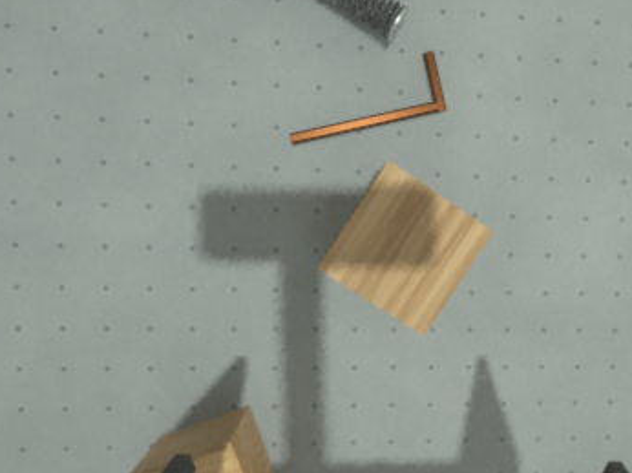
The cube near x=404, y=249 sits 19 centimetres from the camera.
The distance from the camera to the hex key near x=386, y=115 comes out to 23 centimetres.
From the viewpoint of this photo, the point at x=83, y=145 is 24 centimetres away.
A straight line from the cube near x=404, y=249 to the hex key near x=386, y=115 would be 7 centimetres long.
